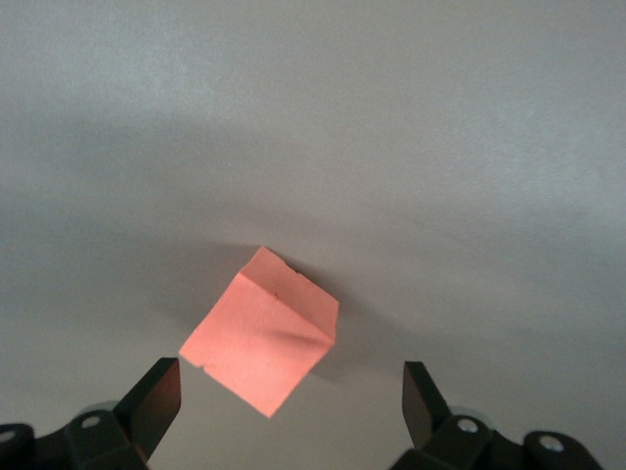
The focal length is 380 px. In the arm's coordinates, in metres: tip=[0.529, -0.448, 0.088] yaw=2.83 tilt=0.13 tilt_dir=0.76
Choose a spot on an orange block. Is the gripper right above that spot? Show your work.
Orange block: at (268, 330)
Spot straight below the gripper: (300, 345)
Gap right in the image ≈ -0.017 m
Gap up in the image ≈ 0.008 m
Image right, in the arm's axes = (cos(yaw), sin(yaw)) = (cos(2.83), sin(2.83)) = (-0.952, 0.307)
Image up, in the arm's axes = (-sin(yaw), cos(yaw)) = (-0.307, -0.952)
Move = gap right × image right + gap up × image up = -0.017 × (-0.952, 0.307) + 0.008 × (-0.307, -0.952) = (0.014, -0.013) m
New position = tip + move = (0.529, -0.448) + (0.014, -0.013) = (0.543, -0.461) m
Distance to move = √(0.014² + (-0.013)²) = 0.019 m
Lined up (within 0.02 m)? 0.019 < 0.02, so yes
